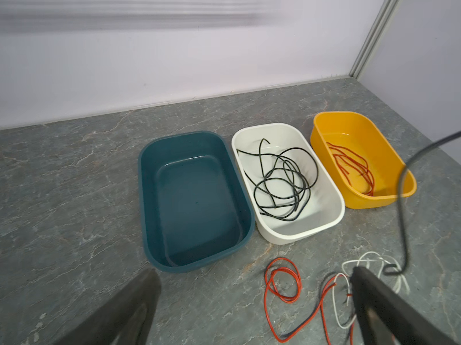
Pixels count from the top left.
Q: Which side of centre, right or left, is the only one the part of the white bin located at (x=321, y=214) is absent from?
A: left
Q: If the white bin located at (x=321, y=214) gets towed away from the middle of the image, which side goes first, left or right?
A: right
